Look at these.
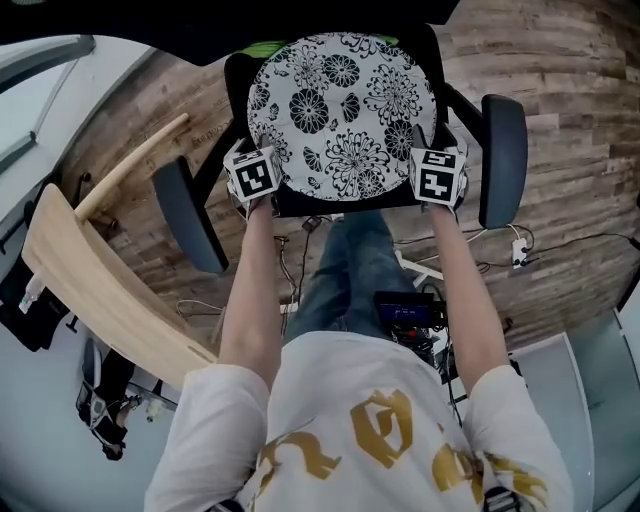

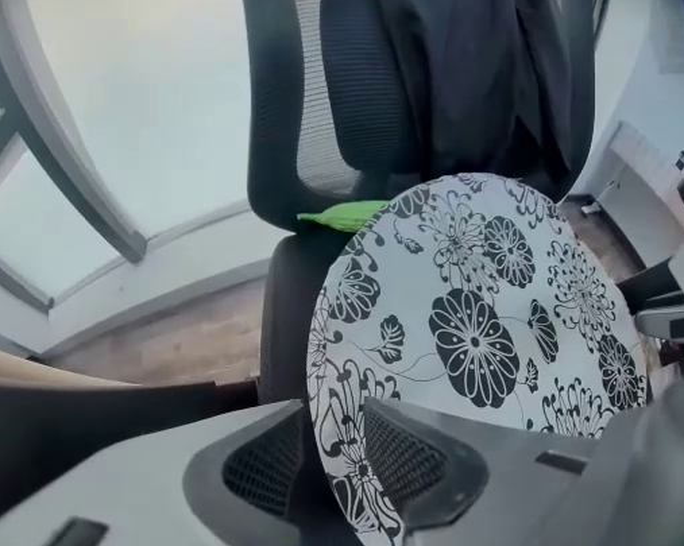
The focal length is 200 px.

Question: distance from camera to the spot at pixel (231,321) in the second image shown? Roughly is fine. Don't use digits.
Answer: sixty-three centimetres

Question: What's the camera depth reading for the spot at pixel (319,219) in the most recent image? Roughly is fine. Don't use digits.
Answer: twenty-three centimetres

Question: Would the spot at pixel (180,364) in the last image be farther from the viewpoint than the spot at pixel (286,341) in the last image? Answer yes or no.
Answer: yes

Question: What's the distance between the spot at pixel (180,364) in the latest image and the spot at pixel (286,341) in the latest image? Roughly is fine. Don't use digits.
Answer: sixty-nine centimetres

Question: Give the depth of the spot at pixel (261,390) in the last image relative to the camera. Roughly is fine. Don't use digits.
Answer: thirteen centimetres

